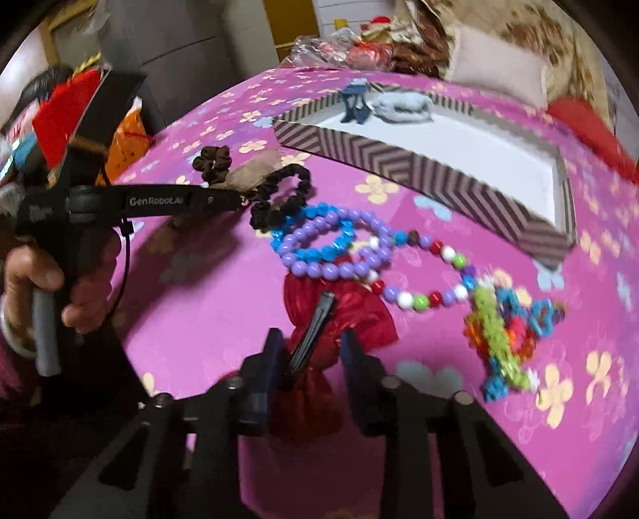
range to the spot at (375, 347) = 123 millimeters.
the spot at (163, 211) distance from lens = 124 millimeters.
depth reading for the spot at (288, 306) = 143 millimeters.
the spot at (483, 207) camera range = 142 millimeters.
